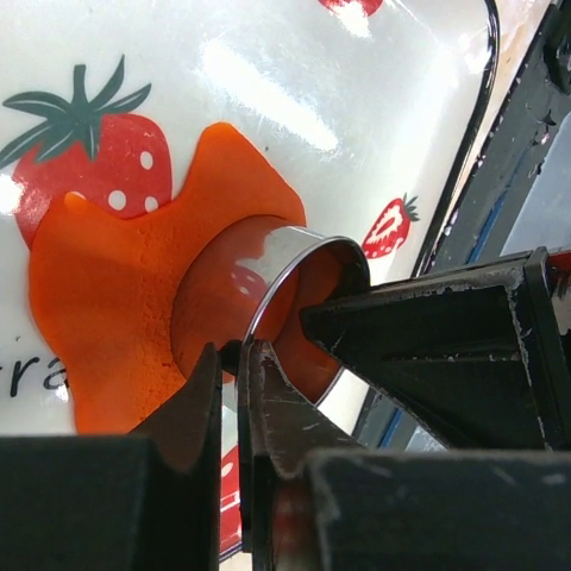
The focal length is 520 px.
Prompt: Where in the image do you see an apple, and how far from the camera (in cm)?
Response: No apple in view, so I can't say.

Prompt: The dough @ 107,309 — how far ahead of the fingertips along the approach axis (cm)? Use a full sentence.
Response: Projected onto the approach axis, the distance from the fingertips to the dough @ 107,309 comes to 0.6 centimetres.

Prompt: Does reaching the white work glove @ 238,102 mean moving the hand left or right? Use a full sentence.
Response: I'd need a view that shows the white work glove, and this one doesn't.

